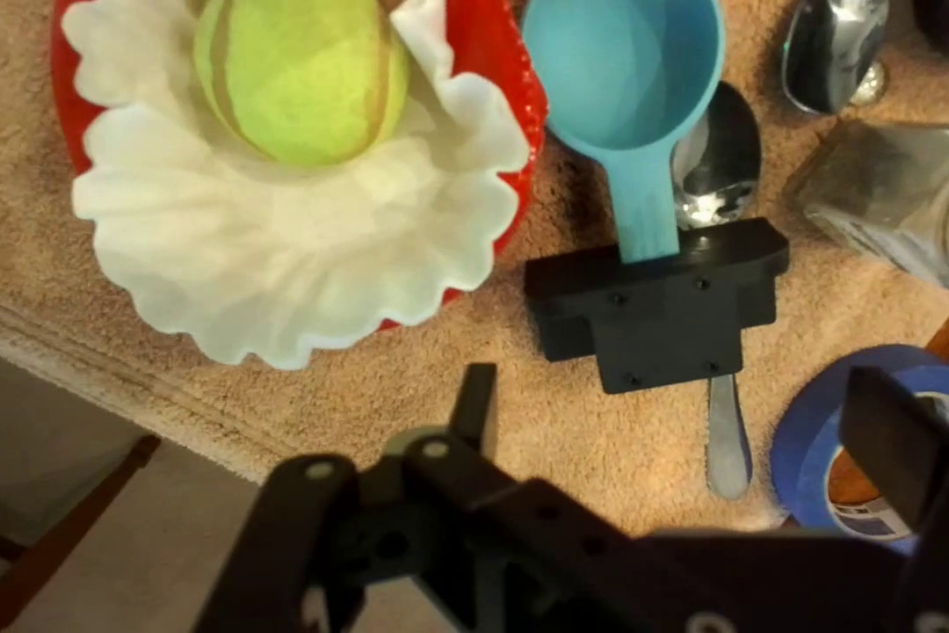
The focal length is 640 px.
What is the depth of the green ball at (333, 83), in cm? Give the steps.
Actual size ≈ 5.9 cm
Edge pixels: (200, 83), (408, 83)
Apparent size = 408 - 200 = 208 px
Distance = focal length · actual size / apparent size = 640 · 5.9 / 208 = 18.2 cm
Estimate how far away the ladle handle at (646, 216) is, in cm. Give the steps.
Actual size ≈ 4.0 cm
Edge pixels: (634, 152), (654, 259)
Apparent size = √((654 - 634)² + (259 - 152)²) = 109 px
Distance = focal length · actual size / apparent size = 640 · 4.0 / 109 = 23.5 cm
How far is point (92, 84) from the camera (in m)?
0.177
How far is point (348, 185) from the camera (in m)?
0.237
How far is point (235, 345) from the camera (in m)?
0.193
